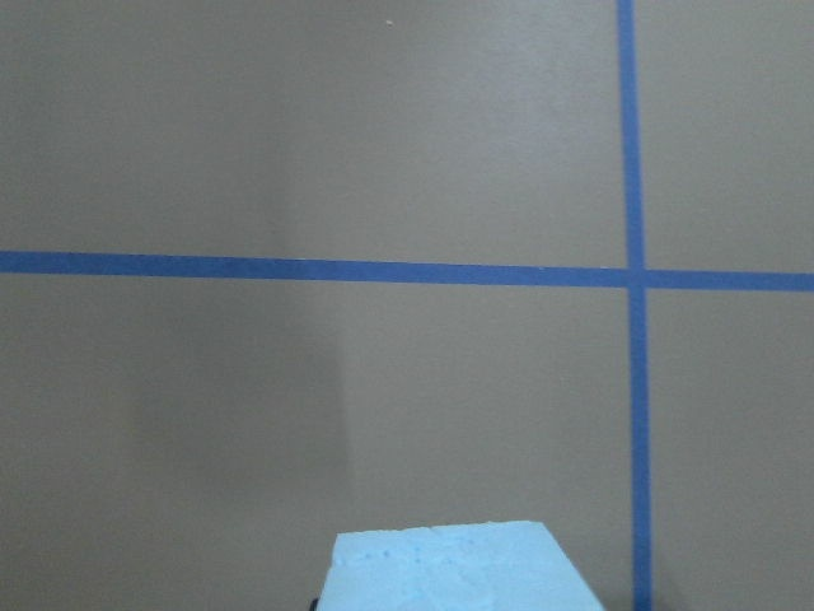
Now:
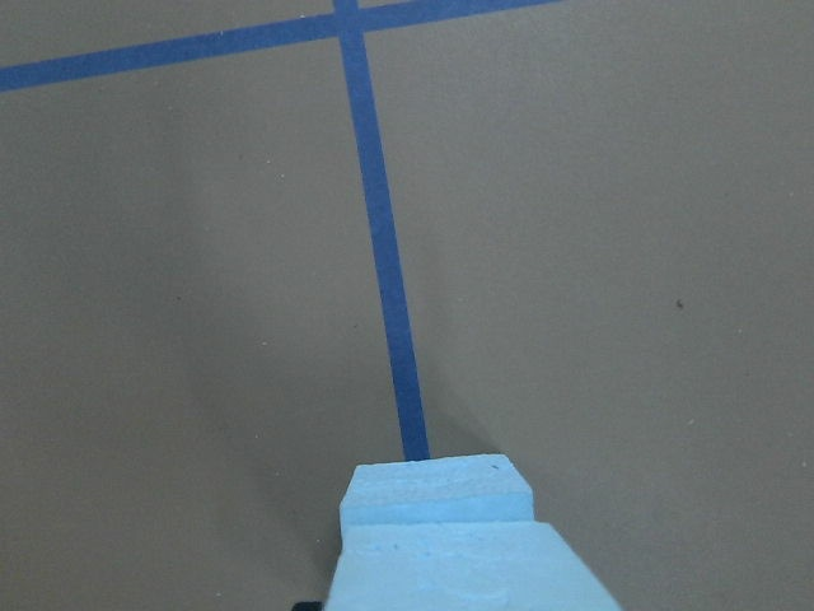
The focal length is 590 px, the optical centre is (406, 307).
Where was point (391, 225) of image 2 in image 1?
[648, 446]
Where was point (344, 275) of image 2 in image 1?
[609, 481]
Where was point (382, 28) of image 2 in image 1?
[660, 288]
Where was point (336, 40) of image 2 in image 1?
[625, 290]
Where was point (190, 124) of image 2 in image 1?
[506, 336]
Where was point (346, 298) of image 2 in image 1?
[608, 500]
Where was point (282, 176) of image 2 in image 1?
[572, 392]
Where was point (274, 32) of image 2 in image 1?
[580, 275]
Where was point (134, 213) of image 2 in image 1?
[451, 402]
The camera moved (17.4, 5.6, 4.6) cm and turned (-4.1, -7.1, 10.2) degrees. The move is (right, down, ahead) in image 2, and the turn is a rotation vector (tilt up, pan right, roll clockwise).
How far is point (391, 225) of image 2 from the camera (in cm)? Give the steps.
Match in image 1: (648, 446)
Lens distortion: small
Corrected for the turn = (648, 446) rotated by (4.1, 7.1, -10.2) degrees = (753, 356)
Parallax in x = 753 - 391 = 362 px
Pixels from centre = 753 - 406 = 347 px
Depth = (focal length · move right - pixels from centre · move ahead) / parallax = (590 · 17.4 - 347 · 4.6) / 362 = (10266 - 1596.2) / 362 = 8669.8 / 362 = 23.9 cm
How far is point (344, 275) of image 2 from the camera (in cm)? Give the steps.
Match in image 1: (609, 481)
Lens distortion: small
Corrected for the turn = (609, 481) rotated by (4.1, 7.1, -10.2) degrees = (716, 398)
Parallax in x = 716 - 344 = 372 px
Pixels from centre = 716 - 406 = 310 px
Depth = (focal length · move right - pixels from centre · move ahead) / parallax = (590 · 17.4 - 310 · 4.6) / 372 = (10266 - 1426) / 372 = 8840 / 372 = 23.8 cm
